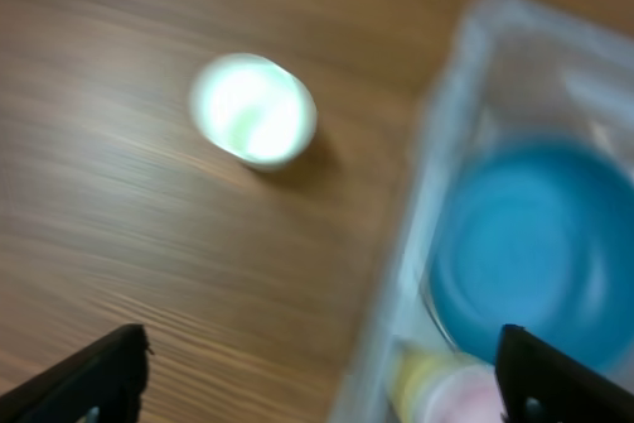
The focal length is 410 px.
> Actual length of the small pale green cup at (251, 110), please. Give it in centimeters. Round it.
12 cm.
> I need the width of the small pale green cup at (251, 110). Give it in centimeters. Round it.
8 cm.
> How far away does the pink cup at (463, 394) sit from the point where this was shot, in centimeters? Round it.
24 cm.
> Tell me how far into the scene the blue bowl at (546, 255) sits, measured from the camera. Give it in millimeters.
375 mm.
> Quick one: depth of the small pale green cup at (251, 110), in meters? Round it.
0.31 m.
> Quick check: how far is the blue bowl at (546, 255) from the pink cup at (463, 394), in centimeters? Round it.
19 cm.
